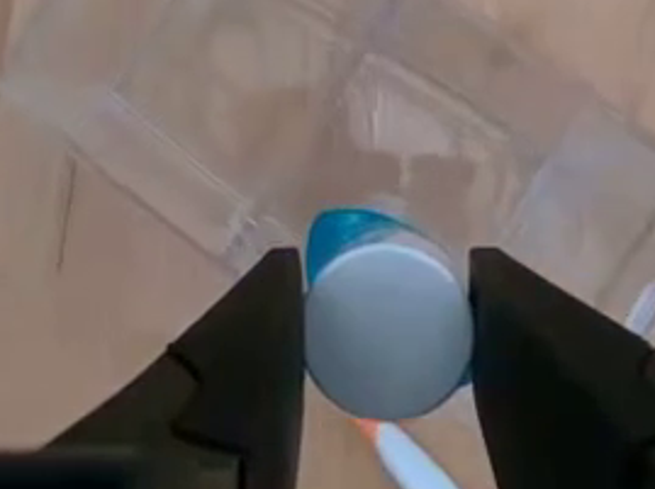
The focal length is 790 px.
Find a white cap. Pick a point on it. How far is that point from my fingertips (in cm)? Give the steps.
Where the fingertips would meet: pixel (394, 285), depth: about 10.9 cm
White cap: pixel (388, 315), depth: about 9.9 cm
Ahead = object depth - fingertip depth = 9.9 - 10.9 = -1.0 cm
Right of the fingertips: about -0.2 cm
Down from the fingertips: about 0.2 cm
Total distance = sqrt(ahead^2 + right^2 + down^2) = sqrt((-1.0)^2 + (-0.2)^2 + 0.2^2) = 1.0 cm
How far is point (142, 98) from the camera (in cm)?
23.1
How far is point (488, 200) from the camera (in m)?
0.235
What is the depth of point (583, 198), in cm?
23.6
